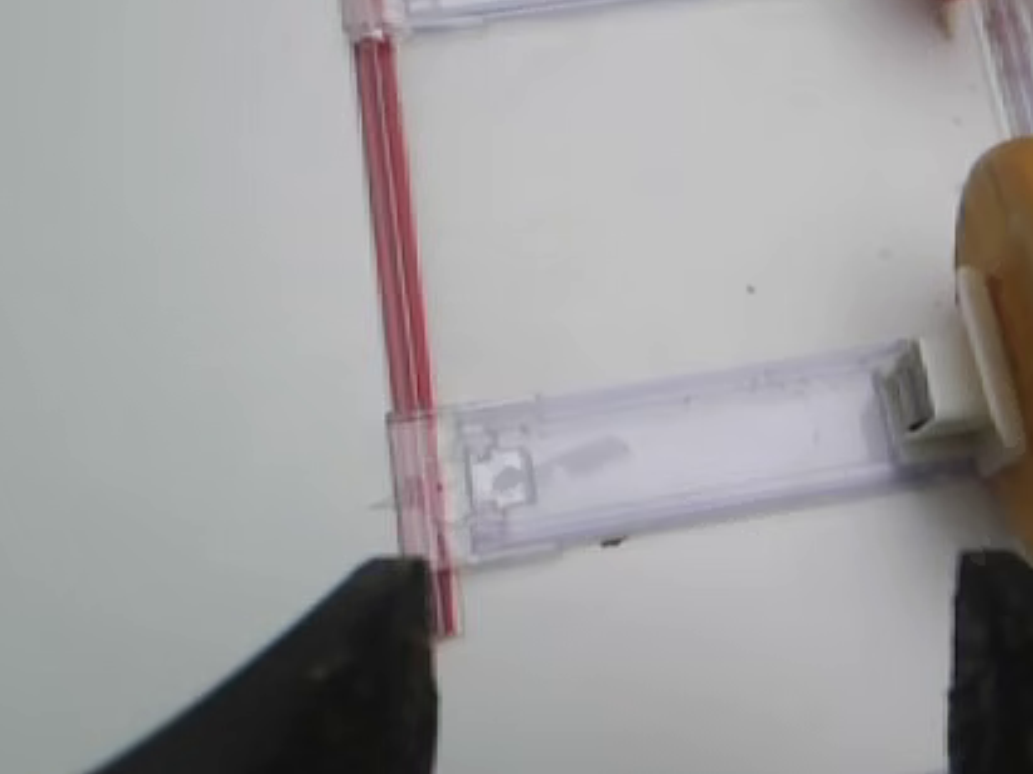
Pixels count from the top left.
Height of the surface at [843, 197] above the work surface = 0 millimetres.
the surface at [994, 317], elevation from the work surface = 50 millimetres.
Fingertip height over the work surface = 174 millimetres.
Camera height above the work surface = 298 millimetres.
